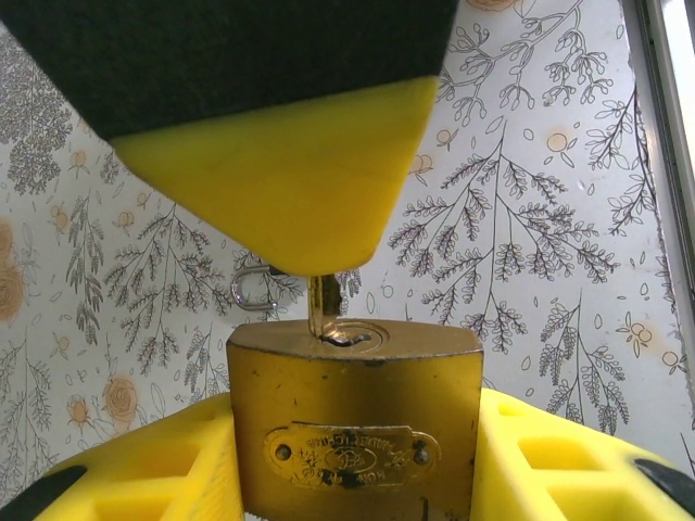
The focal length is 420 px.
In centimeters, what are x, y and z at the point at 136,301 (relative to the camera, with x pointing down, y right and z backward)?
(2.7, -14.2, -27.9)

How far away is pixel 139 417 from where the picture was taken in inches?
10.58

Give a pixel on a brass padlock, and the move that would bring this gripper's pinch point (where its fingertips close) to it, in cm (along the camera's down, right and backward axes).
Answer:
(353, 418), offset (-0.6, -0.1, 1.9)

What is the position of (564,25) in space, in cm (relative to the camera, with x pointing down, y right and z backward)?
(-11.7, 10.6, -20.7)

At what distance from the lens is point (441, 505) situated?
0.08 meters

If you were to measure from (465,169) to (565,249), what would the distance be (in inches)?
2.43

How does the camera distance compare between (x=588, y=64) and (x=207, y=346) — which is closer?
(x=588, y=64)

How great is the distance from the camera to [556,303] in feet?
0.65

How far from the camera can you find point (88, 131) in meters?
0.31

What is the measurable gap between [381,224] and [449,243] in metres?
0.16

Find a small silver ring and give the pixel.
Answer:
(252, 289)

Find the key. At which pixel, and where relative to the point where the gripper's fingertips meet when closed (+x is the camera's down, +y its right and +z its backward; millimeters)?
(324, 309), offset (-25, -7, 12)

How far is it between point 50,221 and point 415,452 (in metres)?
0.34

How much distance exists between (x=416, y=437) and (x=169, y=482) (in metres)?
0.04

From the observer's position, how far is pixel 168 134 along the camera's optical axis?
0.143 ft

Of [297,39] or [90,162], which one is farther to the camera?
[90,162]

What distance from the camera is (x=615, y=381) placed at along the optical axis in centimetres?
18.6

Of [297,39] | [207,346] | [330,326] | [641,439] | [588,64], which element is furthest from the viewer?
[207,346]

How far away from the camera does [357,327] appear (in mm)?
84

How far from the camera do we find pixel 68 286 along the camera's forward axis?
0.30 meters
